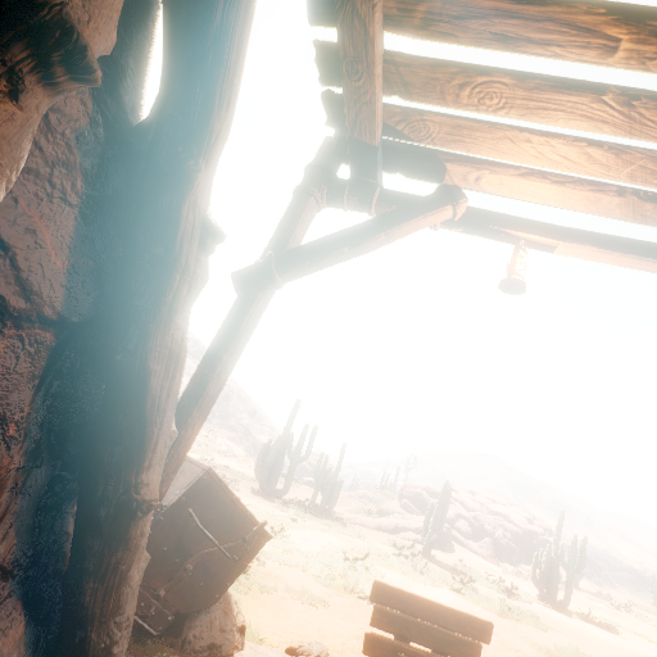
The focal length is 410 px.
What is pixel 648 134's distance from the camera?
9.29 ft

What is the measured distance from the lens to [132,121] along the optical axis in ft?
7.13

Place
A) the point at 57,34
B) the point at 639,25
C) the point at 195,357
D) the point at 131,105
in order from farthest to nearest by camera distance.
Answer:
1. the point at 195,357
2. the point at 639,25
3. the point at 131,105
4. the point at 57,34

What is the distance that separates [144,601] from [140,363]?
239 cm

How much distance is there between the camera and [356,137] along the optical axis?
361 cm

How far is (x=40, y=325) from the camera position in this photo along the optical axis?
1754mm

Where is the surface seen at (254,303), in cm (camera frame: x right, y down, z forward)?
(-64, -21, 368)

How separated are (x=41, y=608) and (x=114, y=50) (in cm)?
285

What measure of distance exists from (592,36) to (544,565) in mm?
19250

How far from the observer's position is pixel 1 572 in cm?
181

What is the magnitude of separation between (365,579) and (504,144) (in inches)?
391

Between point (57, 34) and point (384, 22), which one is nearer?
point (57, 34)

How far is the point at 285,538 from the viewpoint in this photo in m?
11.7

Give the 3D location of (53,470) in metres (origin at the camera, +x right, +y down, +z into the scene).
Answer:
(-1.41, 0.74, 2.14)

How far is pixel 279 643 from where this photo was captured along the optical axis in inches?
180

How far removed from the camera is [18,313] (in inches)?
64.9

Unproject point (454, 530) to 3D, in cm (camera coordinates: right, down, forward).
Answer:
(886, 1413, 2735)

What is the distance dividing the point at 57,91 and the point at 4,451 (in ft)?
4.62

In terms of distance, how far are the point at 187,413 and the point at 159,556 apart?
122 cm

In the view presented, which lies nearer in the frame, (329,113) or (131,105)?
(131,105)

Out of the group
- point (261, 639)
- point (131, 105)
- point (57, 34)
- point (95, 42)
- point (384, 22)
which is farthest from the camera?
point (261, 639)

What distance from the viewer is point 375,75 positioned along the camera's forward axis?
3.03m

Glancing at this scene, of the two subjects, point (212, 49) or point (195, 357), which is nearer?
point (212, 49)
